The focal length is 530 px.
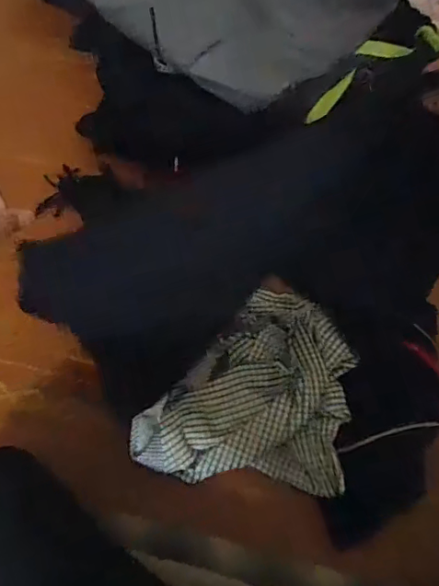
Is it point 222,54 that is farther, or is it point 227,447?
point 222,54

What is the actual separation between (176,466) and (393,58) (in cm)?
73.0

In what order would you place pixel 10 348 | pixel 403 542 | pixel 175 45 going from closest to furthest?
pixel 403 542, pixel 10 348, pixel 175 45

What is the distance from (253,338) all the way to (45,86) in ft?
2.392

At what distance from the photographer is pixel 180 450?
640mm

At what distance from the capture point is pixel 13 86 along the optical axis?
3.388ft

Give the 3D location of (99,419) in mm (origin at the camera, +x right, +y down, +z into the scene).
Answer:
(-154, 161, 681)

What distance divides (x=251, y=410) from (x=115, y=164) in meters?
0.475

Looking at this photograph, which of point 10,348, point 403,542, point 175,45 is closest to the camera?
point 403,542

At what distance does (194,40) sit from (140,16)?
97 millimetres

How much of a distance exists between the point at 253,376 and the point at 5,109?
29.77 inches

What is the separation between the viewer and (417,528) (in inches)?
25.17

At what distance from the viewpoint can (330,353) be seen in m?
0.665

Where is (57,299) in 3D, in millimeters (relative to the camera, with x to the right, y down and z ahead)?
(-225, 9, 718)

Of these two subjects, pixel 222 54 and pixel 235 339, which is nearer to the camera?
pixel 235 339

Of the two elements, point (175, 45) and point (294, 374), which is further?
point (175, 45)

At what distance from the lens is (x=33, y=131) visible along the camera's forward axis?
1.015 meters

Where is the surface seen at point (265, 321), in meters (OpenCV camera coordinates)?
(0.057, 0.035, 0.694)

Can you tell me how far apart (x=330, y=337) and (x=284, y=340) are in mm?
56

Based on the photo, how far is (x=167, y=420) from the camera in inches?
25.37

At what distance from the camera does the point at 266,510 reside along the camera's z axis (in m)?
0.701

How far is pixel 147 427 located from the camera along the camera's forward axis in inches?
25.58

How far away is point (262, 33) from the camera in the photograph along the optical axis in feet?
2.899
